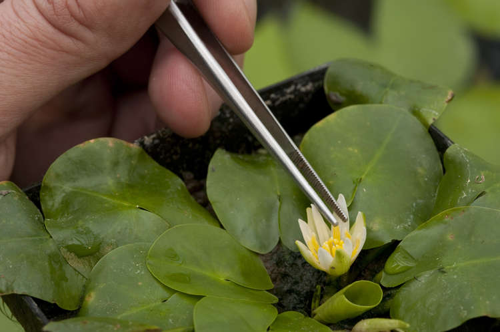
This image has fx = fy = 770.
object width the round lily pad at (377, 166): 3.8 centimetres
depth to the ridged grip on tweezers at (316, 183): 20.3 centimetres
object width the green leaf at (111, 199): 3.9 centimetres
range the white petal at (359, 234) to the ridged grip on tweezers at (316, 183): 1.9 centimetres
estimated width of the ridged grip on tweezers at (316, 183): 0.3 centimetres
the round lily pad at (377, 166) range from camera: 21.1 centimetres
